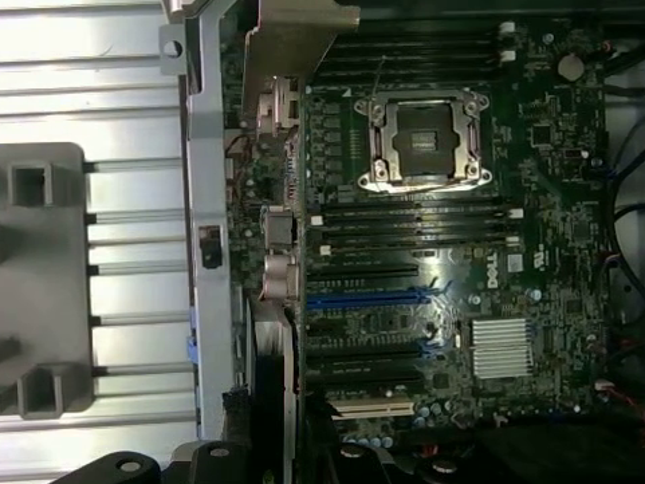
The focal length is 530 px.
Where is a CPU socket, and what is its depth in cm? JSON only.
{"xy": [424, 133], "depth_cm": 39.2}
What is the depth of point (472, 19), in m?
0.388
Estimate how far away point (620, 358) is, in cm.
40.3
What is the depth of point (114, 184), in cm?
40.9
